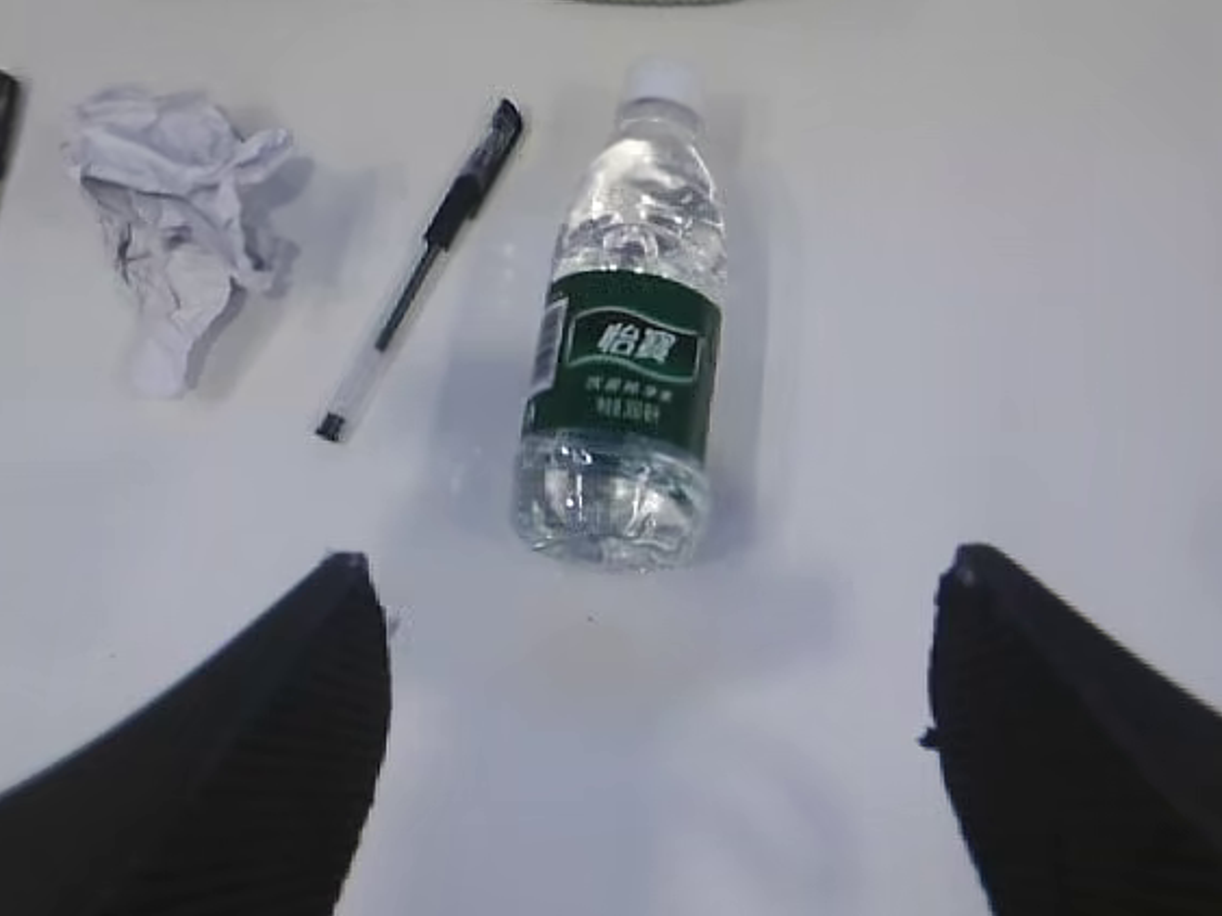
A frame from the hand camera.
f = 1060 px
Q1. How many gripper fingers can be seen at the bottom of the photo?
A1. Two

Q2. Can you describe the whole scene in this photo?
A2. A clear plastic bottle with a green label and white cap lies on a white surface. To its left are a clear pen with black parts and a crumpled piece of white paper. Dark gripper fingers reach in from the lower left and lower right.

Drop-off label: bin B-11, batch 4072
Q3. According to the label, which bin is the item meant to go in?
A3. Bin B-11

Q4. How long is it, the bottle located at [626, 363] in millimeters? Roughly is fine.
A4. I'd put the bottle located at [626, 363] at 167 mm.

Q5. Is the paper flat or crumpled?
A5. Crumpled

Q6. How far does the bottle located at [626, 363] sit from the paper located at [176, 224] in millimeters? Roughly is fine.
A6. roughly 166 mm

